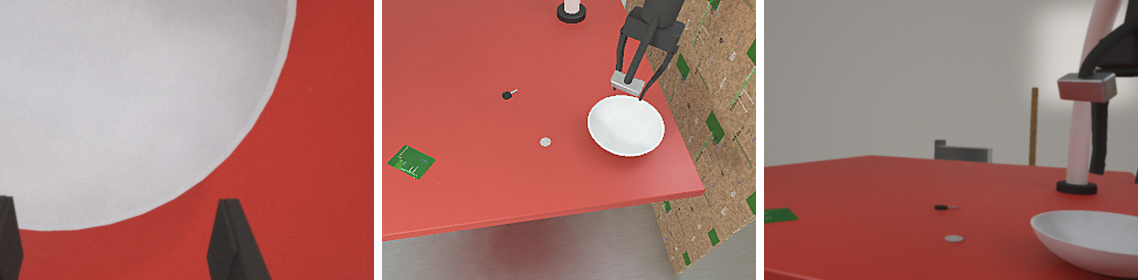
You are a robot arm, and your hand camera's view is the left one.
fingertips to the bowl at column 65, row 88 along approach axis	0.080 m
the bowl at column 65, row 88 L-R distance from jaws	left by 0.023 m
